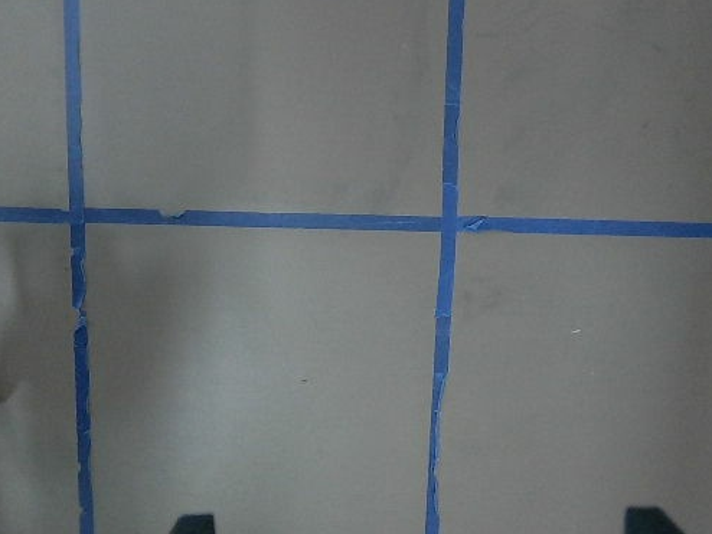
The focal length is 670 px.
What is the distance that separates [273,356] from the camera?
1.477 ft

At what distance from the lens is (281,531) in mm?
464

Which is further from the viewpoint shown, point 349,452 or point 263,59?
point 349,452

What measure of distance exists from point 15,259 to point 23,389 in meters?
0.088

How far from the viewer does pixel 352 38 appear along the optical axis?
0.425m

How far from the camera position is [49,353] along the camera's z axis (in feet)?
1.479

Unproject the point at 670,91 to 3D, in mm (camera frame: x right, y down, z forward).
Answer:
(201, -112, 426)

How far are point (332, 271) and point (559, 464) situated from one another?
8.11 inches

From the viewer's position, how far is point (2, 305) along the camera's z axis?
44.8 centimetres

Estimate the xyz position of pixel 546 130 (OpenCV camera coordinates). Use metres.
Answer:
(0.122, -0.088, 0.430)

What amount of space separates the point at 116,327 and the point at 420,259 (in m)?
0.208

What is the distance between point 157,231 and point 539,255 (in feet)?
0.825

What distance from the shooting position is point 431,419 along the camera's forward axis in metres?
0.454

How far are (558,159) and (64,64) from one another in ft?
1.053

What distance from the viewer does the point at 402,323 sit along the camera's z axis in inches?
17.58

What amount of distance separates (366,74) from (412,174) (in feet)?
0.229

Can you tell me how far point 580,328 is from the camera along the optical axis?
17.52 inches

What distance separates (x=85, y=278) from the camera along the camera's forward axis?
1.459ft

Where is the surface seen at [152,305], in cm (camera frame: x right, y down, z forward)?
(-13.6, 2.6, 44.7)
